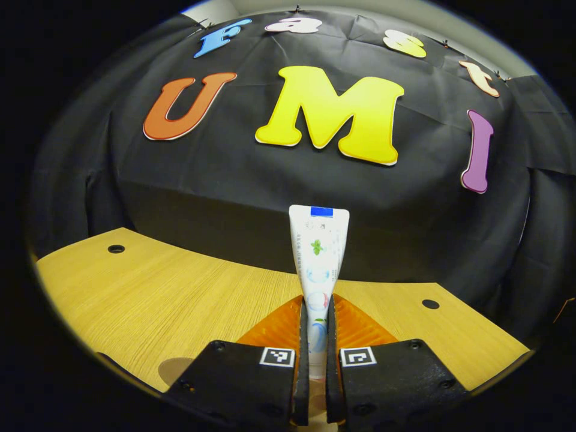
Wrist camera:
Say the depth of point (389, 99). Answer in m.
0.360m
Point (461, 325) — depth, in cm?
20.1cm
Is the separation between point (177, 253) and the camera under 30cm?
nope
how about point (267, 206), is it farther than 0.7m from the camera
nope
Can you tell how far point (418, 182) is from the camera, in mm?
387mm
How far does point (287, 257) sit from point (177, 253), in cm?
31.1cm
